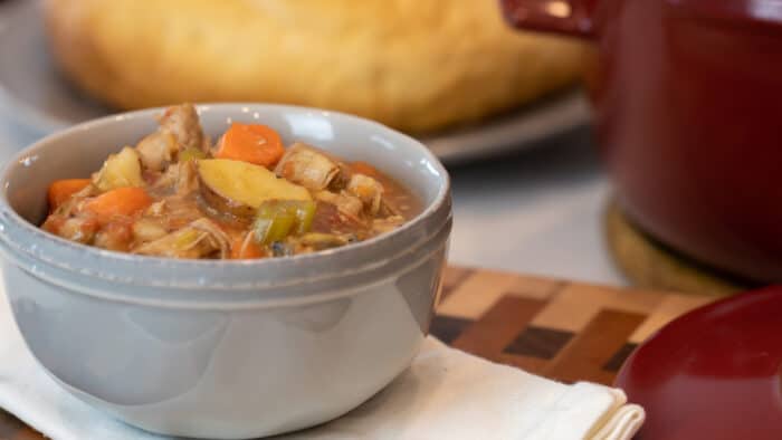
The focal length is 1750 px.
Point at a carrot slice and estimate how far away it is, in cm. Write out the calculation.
Location: (251, 144)
Edge pixels: (220, 141), (284, 149)
Size in pixels = √((284 - 220)² + (149 - 141)²) = 64 px
Real size ≈ 2.1 cm
Depth = focal length · real size / size in pixels = 1750 · 2.1 / 64 = 57.4 cm
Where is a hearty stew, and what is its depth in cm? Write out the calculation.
Location: (226, 198)
Edge pixels: (48, 194), (420, 204)
Size in pixels = √((420 - 48)² + (204 - 194)²) = 372 px
Real size ≈ 11.3 cm
Depth = focal length · real size / size in pixels = 1750 · 11.3 / 372 = 53.2 cm
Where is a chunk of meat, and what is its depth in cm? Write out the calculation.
Location: (190, 242)
Edge pixels: (134, 249), (227, 238)
Size in pixels = √((227 - 134)² + (249 - 238)²) = 94 px
Real size ≈ 2.7 cm
Depth = focal length · real size / size in pixels = 1750 · 2.7 / 94 = 50.3 cm
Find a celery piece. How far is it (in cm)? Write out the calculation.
Location: (283, 219)
Edge pixels: (254, 229), (314, 208)
Size in pixels = √((314 - 254)² + (229 - 208)²) = 64 px
Real size ≈ 1.9 cm
Depth = focal length · real size / size in pixels = 1750 · 1.9 / 64 = 52.0 cm
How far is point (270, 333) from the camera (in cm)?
49.4
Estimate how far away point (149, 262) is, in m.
0.486
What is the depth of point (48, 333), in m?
0.514
